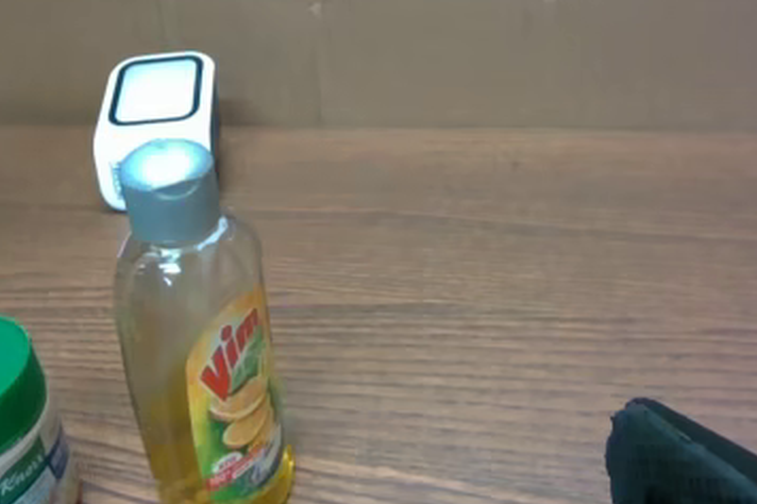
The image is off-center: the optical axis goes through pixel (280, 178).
Q1. Using camera axes x right, y down, z forward, what displacement in inches would take the gripper's fingertips to the green-lidded jar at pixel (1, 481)?
A1. (-4.0, 3.0, 6.2)

Q2. Determine where the bottle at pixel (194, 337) lies with respect to the gripper's fingertips, reporting x, y, z in inches with camera axes x right, y down, z forward.
A2. (-1.1, 0.7, 5.2)

